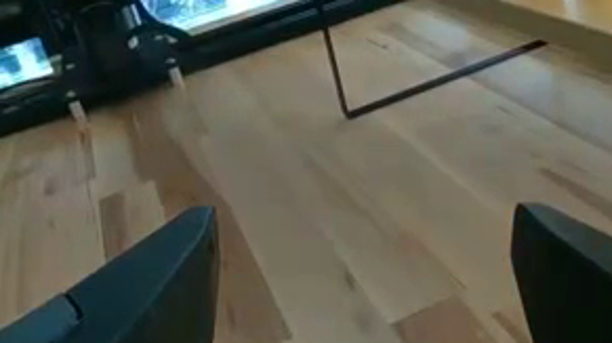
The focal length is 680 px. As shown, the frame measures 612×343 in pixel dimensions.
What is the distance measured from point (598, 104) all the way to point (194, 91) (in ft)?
1.235

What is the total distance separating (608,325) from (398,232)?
31.6 centimetres

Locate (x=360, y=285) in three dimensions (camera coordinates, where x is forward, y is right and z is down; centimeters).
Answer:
(36.2, 2.9, 5.9)

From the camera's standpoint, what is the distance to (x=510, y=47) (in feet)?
1.931

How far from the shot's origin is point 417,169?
0.450 m

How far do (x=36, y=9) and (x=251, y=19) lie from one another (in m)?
0.233

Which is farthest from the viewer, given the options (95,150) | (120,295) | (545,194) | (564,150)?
(95,150)

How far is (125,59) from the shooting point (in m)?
0.705

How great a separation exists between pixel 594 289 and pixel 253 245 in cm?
34.5

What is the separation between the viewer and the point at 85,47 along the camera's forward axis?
27.46 inches

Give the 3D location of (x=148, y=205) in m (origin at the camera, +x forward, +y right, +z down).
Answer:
(0.495, -0.113, 0.023)

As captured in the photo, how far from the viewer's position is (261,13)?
0.795 metres

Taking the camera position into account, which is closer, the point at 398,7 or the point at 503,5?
the point at 503,5

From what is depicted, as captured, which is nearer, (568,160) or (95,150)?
(568,160)

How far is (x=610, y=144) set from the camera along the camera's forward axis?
421 mm

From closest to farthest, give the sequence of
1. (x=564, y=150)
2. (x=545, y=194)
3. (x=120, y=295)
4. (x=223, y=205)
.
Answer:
1. (x=120, y=295)
2. (x=545, y=194)
3. (x=564, y=150)
4. (x=223, y=205)

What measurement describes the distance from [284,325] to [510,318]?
0.109 meters

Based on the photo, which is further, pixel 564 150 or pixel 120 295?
pixel 564 150

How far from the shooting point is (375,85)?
23.13 inches

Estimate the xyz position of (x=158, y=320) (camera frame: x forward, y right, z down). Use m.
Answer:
(0.077, -0.016, 0.016)

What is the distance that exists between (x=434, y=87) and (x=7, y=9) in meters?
0.724

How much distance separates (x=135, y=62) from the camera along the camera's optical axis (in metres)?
0.708

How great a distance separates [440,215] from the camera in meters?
0.399
